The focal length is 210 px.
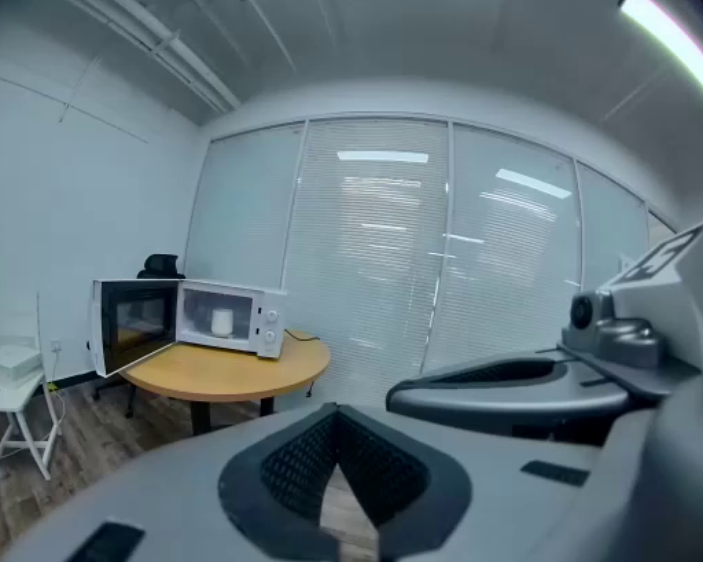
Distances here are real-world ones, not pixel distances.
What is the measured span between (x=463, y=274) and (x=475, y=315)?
27.7cm

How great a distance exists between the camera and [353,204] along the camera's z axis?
1.426m

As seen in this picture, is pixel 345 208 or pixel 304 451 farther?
pixel 345 208

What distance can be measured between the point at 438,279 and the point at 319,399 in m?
1.198

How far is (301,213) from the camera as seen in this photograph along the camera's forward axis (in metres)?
1.493

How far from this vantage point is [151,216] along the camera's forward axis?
142.5cm

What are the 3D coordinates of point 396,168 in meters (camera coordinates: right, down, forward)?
(0.321, -0.800, 1.385)

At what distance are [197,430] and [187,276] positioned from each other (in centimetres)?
161.1

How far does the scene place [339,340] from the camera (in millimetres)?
1386

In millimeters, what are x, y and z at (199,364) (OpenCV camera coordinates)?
(-497, 270, 546)

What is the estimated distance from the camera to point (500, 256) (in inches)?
47.98

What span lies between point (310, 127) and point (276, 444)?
202.1cm

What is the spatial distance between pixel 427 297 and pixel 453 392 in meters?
1.296

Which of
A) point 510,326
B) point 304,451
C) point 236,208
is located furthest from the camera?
point 236,208

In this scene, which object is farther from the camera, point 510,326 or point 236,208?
point 236,208

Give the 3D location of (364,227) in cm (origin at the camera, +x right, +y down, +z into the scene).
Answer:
(9.0, -36.6, 140.2)

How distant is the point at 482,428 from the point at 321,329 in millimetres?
1404

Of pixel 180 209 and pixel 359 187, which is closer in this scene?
pixel 359 187

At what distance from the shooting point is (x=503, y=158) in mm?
1237

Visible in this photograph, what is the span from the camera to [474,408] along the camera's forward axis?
0.219 ft

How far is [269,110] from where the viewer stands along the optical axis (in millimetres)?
1616

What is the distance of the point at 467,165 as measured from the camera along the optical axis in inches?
50.69

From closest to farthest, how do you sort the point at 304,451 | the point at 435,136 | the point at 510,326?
1. the point at 304,451
2. the point at 510,326
3. the point at 435,136
